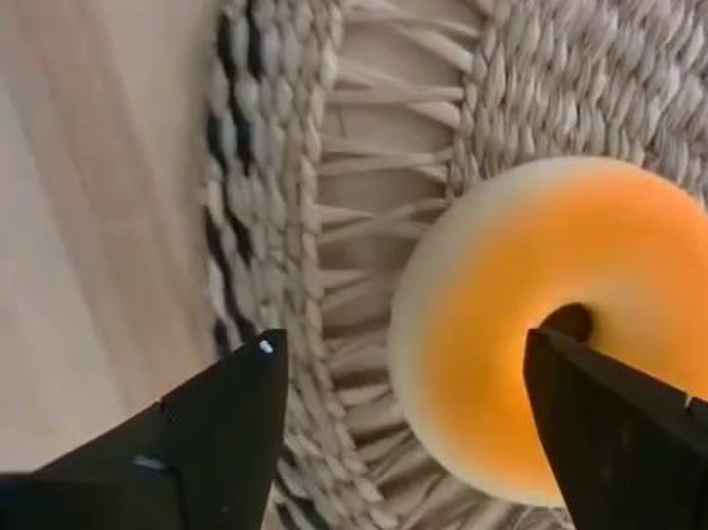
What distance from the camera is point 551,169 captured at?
0.391 feet

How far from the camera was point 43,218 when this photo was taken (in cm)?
13.4

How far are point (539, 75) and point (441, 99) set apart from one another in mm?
25

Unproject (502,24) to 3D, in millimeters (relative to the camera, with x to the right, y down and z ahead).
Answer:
(35, -57, 131)

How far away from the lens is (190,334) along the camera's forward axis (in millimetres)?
143

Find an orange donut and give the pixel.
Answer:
[575,326]

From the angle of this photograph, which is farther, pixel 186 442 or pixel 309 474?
pixel 309 474

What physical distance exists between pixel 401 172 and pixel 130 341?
3.18 inches

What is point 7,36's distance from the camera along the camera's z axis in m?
0.125

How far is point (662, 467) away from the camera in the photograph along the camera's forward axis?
0.217 ft

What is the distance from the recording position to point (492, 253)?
0.116 meters

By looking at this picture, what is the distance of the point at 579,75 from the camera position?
0.135 m

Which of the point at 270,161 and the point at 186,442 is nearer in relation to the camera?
the point at 186,442

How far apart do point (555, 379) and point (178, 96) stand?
0.103 meters

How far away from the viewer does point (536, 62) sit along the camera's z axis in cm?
13.3

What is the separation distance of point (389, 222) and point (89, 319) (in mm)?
79

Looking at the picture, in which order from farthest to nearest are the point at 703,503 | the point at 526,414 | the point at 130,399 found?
the point at 130,399 > the point at 526,414 > the point at 703,503

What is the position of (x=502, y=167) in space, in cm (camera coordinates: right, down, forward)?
(3.7, -2.4, 13.8)
